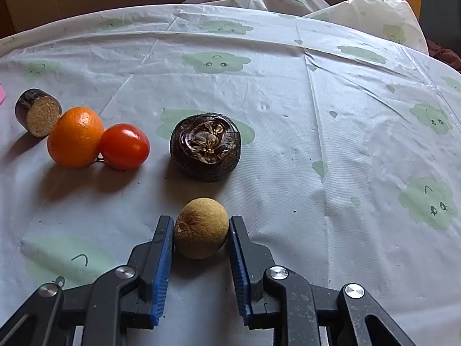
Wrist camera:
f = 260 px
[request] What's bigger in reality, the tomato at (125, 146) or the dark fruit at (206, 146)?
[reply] The dark fruit.
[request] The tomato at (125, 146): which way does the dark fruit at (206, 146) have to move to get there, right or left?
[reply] Left.
